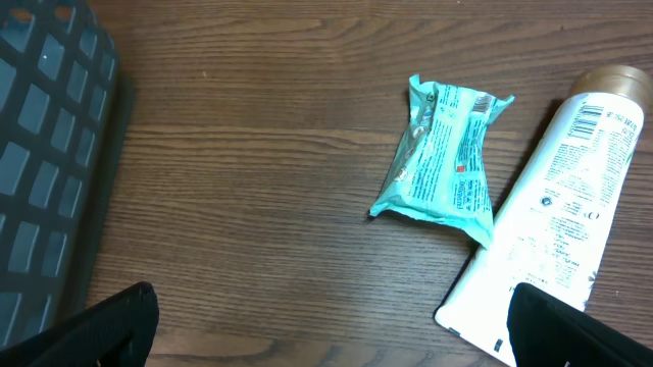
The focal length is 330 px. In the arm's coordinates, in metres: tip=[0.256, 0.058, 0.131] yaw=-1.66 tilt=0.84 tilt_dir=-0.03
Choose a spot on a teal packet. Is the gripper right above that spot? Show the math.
Teal packet: at (434, 190)
Where the gripper would land: (339, 311)
Error right in the picture: about 0.064 m
Error up in the picture: about 0.075 m
Picture right, in the arm's axes = (cos(yaw), sin(yaw)) = (cos(-1.66), sin(-1.66)) = (-0.089, -0.996)
Picture up, in the arm's axes = (-sin(yaw), cos(yaw)) = (0.996, -0.089)
Move = error right * picture right + error up * picture up = 0.064 * (-0.089, -0.996) + 0.075 * (0.996, -0.089) = (0.069, -0.070) m
Target = tip + move = (0.256, 0.058) + (0.069, -0.070) = (0.325, -0.012) m
Distance to move = sqrt(0.069^2 + (-0.070)^2) = 0.098 m
Lined up (within 0.02 m)? 0.098 >= 0.02, so no
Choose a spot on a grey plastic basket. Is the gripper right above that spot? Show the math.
Grey plastic basket: at (59, 86)
Where the gripper would land: (339, 311)
Error right in the picture: about -0.167 m
Error up in the picture: about 0.124 m
Picture right, in the arm's axes = (cos(yaw), sin(yaw)) = (cos(-1.66), sin(-1.66)) = (-0.089, -0.996)
Picture up, in the arm's axes = (-sin(yaw), cos(yaw)) = (0.996, -0.089)
Move = error right * picture right + error up * picture up = -0.167 * (-0.089, -0.996) + 0.124 * (0.996, -0.089) = (0.138, 0.155) m
Target = tip + move = (0.256, 0.058) + (0.138, 0.155) = (0.394, 0.213) m
Distance to move = sqrt(0.138^2 + 0.155^2) = 0.208 m
Lined up (within 0.02 m)? 0.208 >= 0.02, so no
